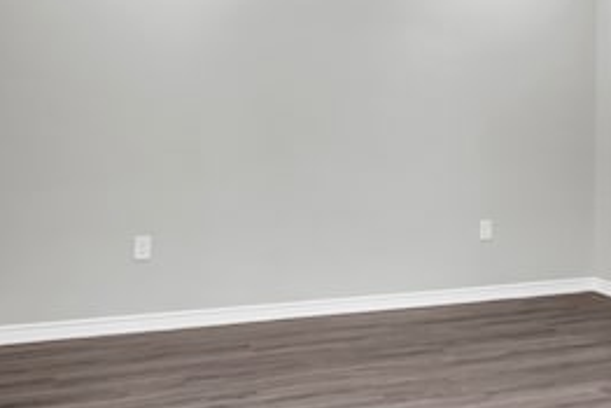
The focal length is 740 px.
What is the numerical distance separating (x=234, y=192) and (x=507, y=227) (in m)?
1.85

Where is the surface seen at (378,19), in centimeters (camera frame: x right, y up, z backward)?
(46, 115, -449)

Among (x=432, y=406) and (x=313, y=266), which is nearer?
(x=432, y=406)

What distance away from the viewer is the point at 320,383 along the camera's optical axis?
3454 millimetres

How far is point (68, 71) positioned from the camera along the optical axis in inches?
158

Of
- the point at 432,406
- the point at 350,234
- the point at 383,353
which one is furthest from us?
the point at 350,234

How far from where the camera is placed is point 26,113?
156 inches

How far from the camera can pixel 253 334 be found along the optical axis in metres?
4.20

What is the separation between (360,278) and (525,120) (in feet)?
5.06

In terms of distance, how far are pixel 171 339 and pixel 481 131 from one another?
2.29 m

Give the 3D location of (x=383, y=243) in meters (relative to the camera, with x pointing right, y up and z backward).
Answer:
(0.50, -0.23, -4.65)

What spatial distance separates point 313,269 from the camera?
453 cm

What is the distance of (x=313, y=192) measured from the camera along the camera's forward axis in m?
4.48

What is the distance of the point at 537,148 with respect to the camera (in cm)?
492

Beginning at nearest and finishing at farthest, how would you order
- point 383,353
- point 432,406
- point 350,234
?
point 432,406, point 383,353, point 350,234

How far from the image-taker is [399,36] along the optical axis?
4.54m

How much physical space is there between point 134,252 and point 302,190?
100 centimetres

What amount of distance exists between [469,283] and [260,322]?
1.41 m

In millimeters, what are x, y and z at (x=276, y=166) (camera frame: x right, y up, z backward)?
(-160, 230, -4392)

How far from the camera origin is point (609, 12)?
4.84 m

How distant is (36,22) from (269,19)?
4.10 feet

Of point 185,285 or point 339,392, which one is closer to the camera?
point 339,392

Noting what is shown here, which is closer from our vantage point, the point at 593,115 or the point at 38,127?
the point at 38,127
